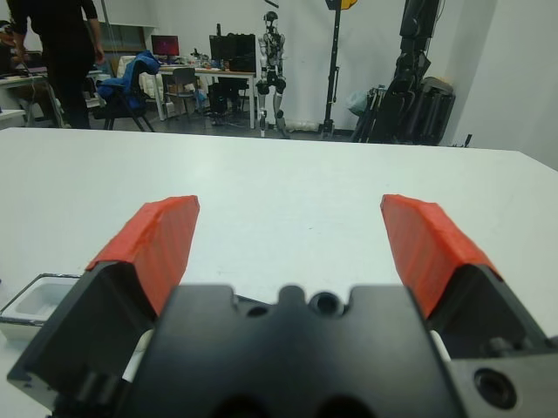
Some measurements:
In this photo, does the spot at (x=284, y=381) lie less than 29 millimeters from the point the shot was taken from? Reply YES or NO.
NO.
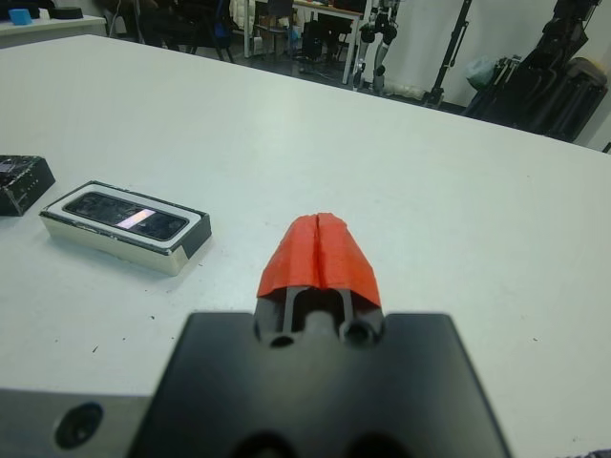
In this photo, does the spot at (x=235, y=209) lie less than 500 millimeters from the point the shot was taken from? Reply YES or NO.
YES.
